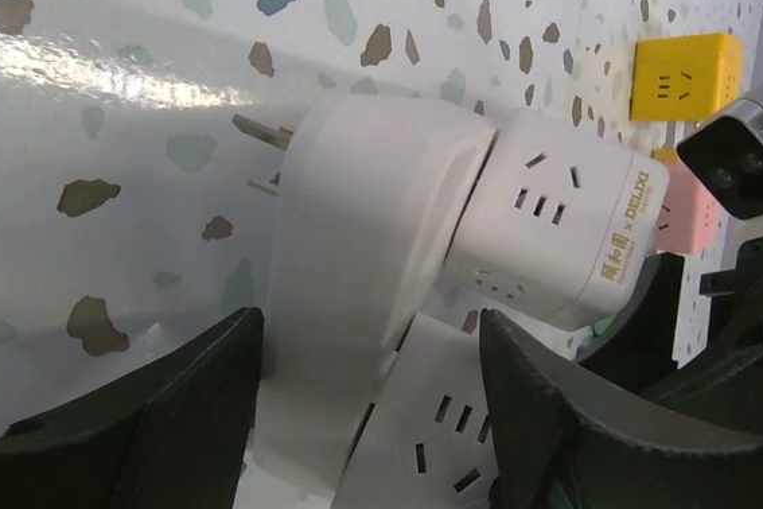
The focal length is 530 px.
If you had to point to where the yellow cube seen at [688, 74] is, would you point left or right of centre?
right
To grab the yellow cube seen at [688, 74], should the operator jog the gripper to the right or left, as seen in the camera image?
right
